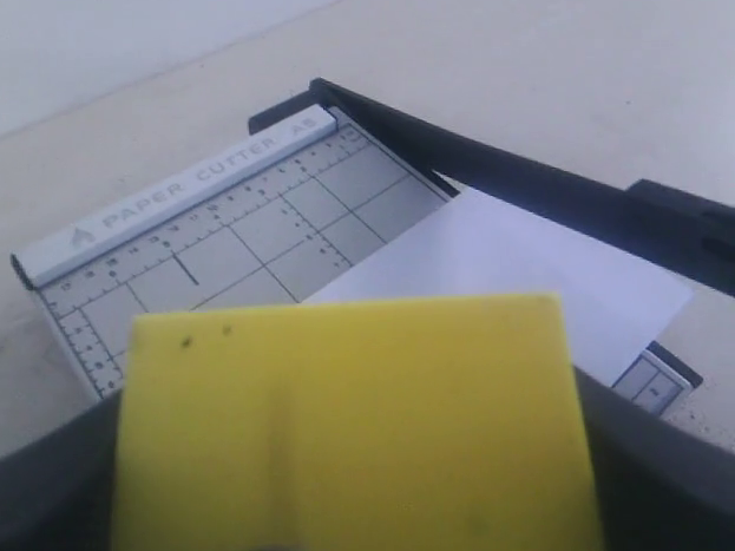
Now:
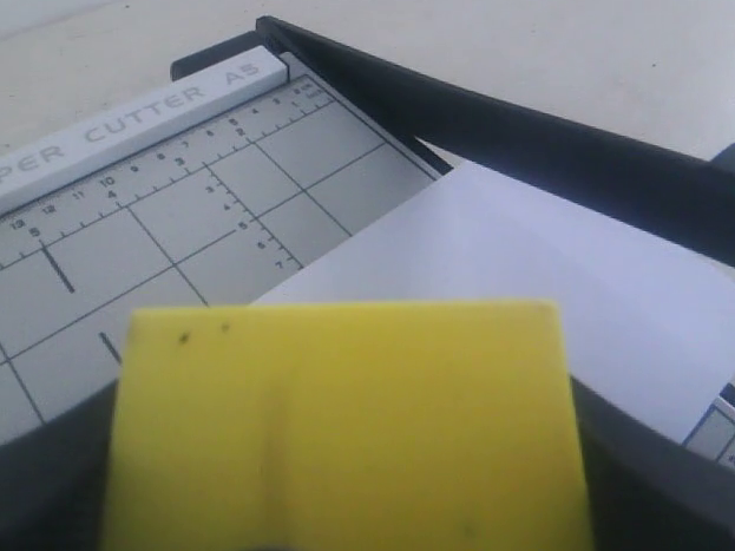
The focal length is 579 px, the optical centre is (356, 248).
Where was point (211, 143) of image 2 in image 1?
[283, 178]
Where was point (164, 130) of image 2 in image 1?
[249, 170]
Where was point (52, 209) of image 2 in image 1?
[176, 228]
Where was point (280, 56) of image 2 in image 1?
[329, 109]
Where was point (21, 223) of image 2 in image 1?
[156, 238]
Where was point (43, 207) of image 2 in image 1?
[170, 226]
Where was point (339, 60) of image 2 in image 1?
[374, 113]
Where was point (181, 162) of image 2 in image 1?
[262, 192]
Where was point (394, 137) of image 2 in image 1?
[416, 170]
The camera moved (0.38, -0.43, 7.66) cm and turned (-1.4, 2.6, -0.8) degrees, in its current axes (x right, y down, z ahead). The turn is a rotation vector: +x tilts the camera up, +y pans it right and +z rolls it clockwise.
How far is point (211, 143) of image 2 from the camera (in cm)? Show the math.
In image 1: (283, 178)
Lens distortion: small
With the camera's turn undone = (283, 178) rotated by (1.4, -2.6, 0.8) degrees = (257, 162)
Parallax in x = 257 − 211 = 46 px
Pixels from centre = 257 − 356 = -99 px
Depth = (focal length × move right − pixels from centre × move ahead) ÷ parallax = (579 × 0.38 − (-99) × 7.66) ÷ 46 = (220.02 − (-758.34)) ÷ 46 = 978.36 ÷ 46 = 21.3 cm
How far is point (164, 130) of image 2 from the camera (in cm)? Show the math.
In image 1: (249, 170)
Lens distortion: small
With the camera's turn undone = (249, 170) rotated by (1.4, -2.6, 0.8) degrees = (222, 153)
Parallax in x = 222 − 164 = 58 px
Pixels from centre = 222 − 356 = -134 px
Depth = (focal length × move right − pixels from centre × move ahead) ÷ parallax = (579 × 0.38 − (-134) × 7.66) ÷ 58 = (220.02 − (-1026.44)) ÷ 58 = 1246.46 ÷ 58 = 21.5 cm
